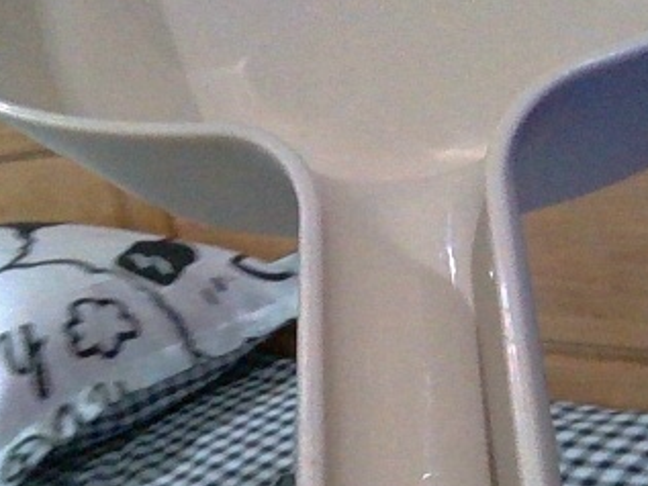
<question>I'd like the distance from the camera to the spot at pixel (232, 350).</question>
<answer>Approximately 83.0 centimeters.</answer>
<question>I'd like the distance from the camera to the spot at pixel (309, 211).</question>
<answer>Approximately 10.9 centimeters.</answer>
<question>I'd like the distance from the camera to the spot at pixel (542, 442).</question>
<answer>Approximately 8.1 centimeters.</answer>
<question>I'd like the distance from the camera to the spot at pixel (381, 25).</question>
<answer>Approximately 20.5 centimeters.</answer>
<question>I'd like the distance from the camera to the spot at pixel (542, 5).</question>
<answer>Approximately 19.3 centimeters.</answer>
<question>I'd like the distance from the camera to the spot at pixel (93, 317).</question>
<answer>Approximately 75.8 centimeters.</answer>
